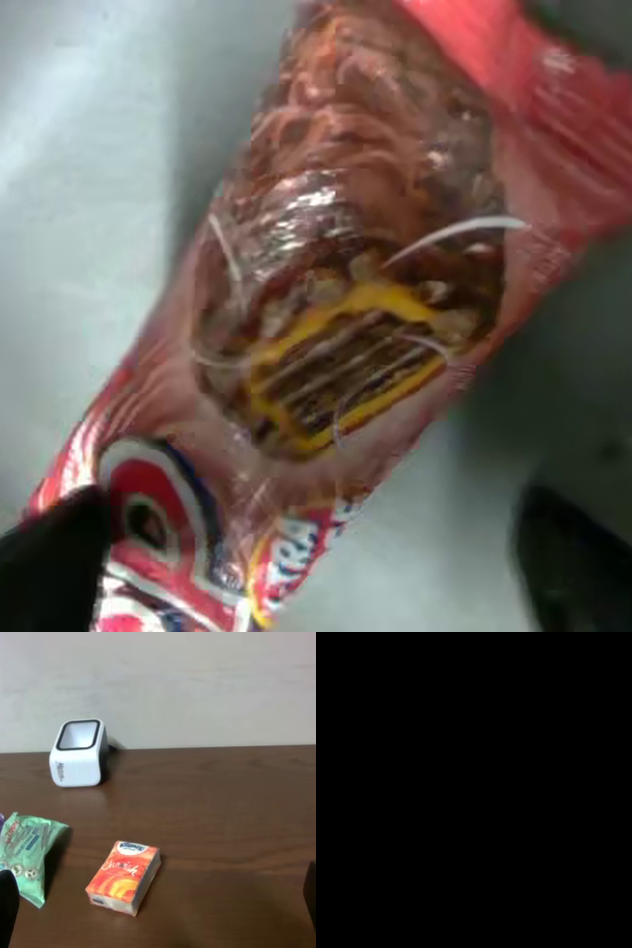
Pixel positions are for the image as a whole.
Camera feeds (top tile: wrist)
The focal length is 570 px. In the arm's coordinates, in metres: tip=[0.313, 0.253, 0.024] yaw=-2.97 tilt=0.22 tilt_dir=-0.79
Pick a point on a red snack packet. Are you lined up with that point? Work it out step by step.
Red snack packet: pixel (343, 334)
Where the gripper would land: (305, 519)
Error right in the picture ~ 0.006 m
Error up in the picture ~ 0.037 m
Picture right, in the arm's axes = (cos(yaw), sin(yaw)) = (cos(-2.97), sin(-2.97)) = (-0.985, -0.171)
Picture up, in the arm's axes = (-sin(yaw), cos(yaw)) = (0.171, -0.985)
Move = error right * picture right + error up * picture up = 0.006 * (-0.985, -0.171) + 0.037 * (0.171, -0.985) = (0.000, -0.037) m
Target = tip + move = (0.313, 0.253) + (0.000, -0.037) = (0.313, 0.216) m
Length of the move = sqrt(0.000**2 + (-0.037)**2) = 0.037 m
Lined up (within 0.02 m)? 0.037 >= 0.02, so no
